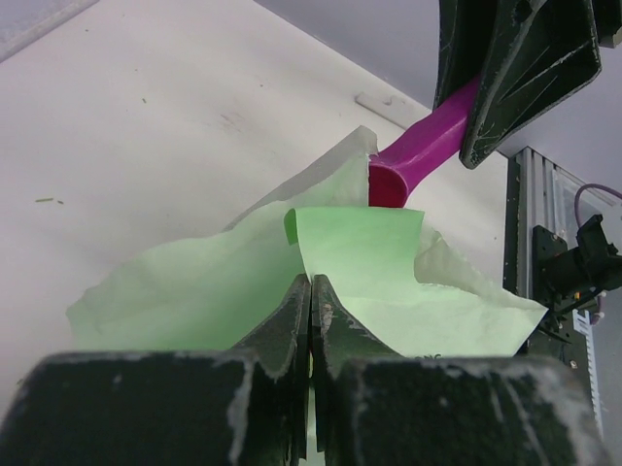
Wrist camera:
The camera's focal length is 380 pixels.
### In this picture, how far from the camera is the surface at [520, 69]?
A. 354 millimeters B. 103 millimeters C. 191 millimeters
C

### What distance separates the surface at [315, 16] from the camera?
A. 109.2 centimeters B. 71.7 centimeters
B

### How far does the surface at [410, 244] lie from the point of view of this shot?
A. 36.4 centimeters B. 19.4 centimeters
B

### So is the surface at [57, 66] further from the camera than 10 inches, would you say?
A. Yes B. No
A

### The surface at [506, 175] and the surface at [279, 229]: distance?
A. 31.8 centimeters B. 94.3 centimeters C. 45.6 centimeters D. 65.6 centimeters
D

